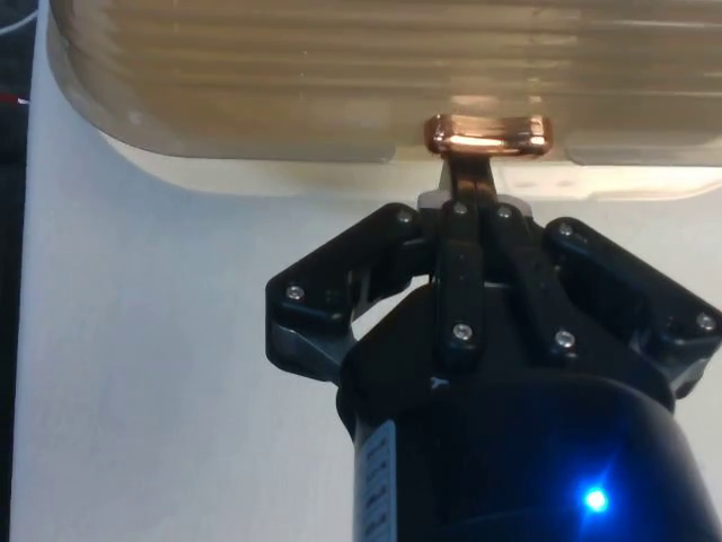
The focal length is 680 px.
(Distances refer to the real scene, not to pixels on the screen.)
The point at (x=163, y=317) and the point at (x=226, y=244) are 7cm apart.
The point at (x=81, y=512) and the point at (x=169, y=234) are 24cm apart.
The point at (x=157, y=232) and the point at (x=95, y=497) are 23cm apart.
Comparing the point at (x=6, y=133) and the point at (x=226, y=244), the smaller distance from the camera belongs to the point at (x=226, y=244).
The range from the camera to the point at (x=95, y=497) is 55cm.
From the look of it, the point at (x=81, y=512) is 55cm from the camera.
